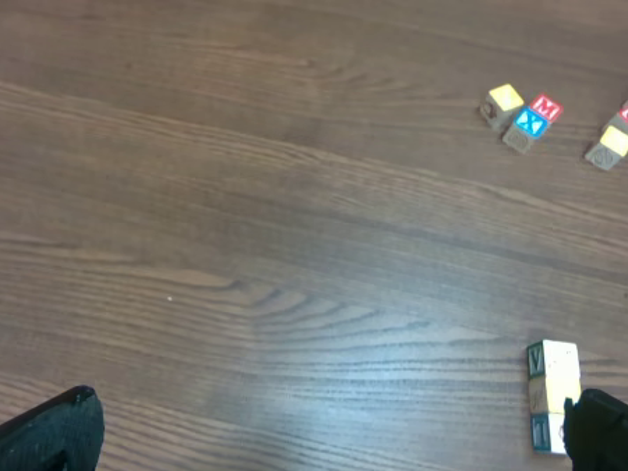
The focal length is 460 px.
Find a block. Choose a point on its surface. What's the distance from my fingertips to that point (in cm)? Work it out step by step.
Where the fingertips would meet: at (326, 412), depth ≈ 9.5 cm
Block: at (504, 102), depth ≈ 49.4 cm
Ahead = object depth - fingertip depth = 49.4 - 9.5 = 39.9 cm
Right of the fingertips ≈ 19.1 cm
Down from the fingertips ≈ -19.8 cm
Straight-line distance = √(ahead² + right² + down²) = √(39.9² + 19.1² + (-19.8)²) = 48.5 cm
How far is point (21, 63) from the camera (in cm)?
49.1
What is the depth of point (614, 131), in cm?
49.2
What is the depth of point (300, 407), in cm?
38.1
